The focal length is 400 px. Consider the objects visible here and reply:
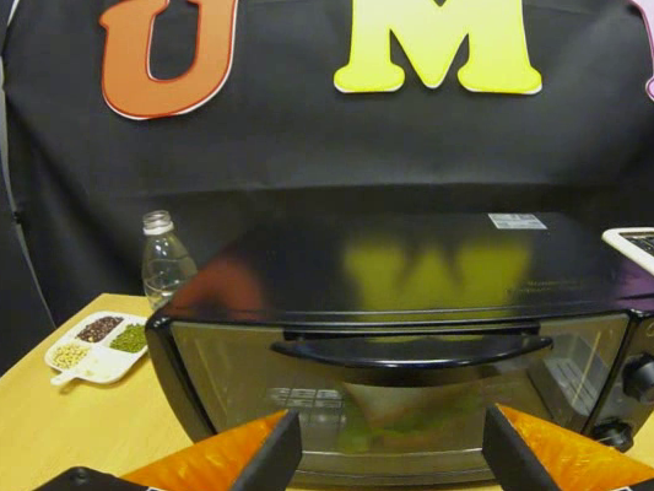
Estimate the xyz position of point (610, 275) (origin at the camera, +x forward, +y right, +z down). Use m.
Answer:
(0.194, 0.172, 0.021)

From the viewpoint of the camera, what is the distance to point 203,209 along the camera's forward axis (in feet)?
2.017

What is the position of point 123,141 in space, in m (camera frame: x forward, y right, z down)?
(0.592, -0.360, -0.198)

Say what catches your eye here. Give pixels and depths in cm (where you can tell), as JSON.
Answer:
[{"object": "curved black handle", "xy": [410, 351], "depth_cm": 16.9}, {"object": "clear bottle", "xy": [165, 258]}]

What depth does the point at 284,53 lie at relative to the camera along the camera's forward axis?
1.740 feet

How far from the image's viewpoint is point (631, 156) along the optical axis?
0.487 meters

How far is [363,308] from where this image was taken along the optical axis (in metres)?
0.198

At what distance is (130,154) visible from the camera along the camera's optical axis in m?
0.599

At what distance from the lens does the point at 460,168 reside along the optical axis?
54.2cm

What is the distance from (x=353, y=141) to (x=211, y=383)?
0.446m

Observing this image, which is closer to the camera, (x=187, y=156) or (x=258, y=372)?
(x=258, y=372)

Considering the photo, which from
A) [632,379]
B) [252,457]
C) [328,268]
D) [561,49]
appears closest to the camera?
[252,457]

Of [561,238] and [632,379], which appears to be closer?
[632,379]

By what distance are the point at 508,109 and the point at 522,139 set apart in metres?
0.055

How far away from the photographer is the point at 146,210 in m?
0.627

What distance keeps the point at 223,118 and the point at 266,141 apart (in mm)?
84

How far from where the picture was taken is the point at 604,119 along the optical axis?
47.8 centimetres

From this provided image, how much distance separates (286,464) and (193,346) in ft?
0.343
